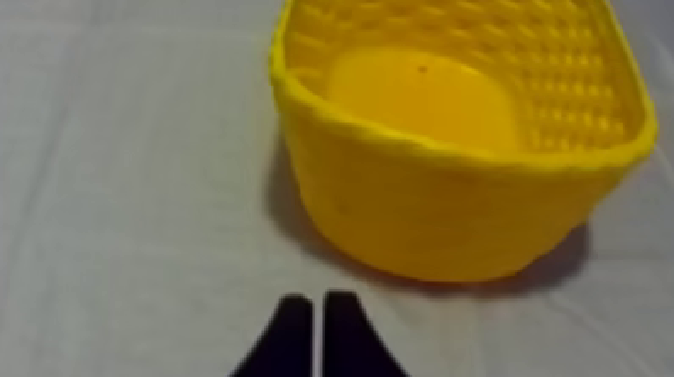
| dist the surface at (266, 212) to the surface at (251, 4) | 7.5 inches |
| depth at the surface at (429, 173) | 9.7 inches |
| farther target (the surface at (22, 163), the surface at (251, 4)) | the surface at (251, 4) |
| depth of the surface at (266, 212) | 13.2 inches |
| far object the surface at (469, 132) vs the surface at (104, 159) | the surface at (469, 132) |
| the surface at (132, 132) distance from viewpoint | 14.0 inches |
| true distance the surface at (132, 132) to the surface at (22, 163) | 2.6 inches |
